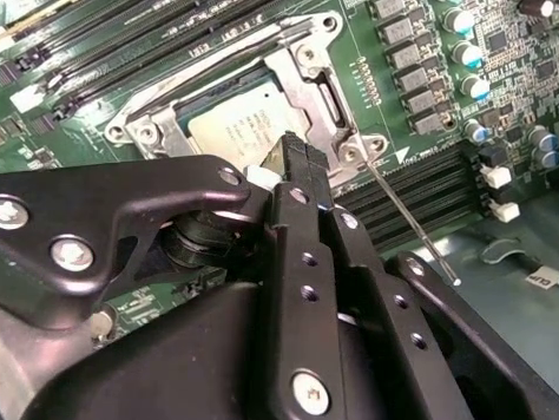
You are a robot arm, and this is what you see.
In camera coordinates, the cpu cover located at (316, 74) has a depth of 18.0cm.
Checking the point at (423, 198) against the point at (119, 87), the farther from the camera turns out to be the point at (423, 198).
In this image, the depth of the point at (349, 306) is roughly 10.4cm.
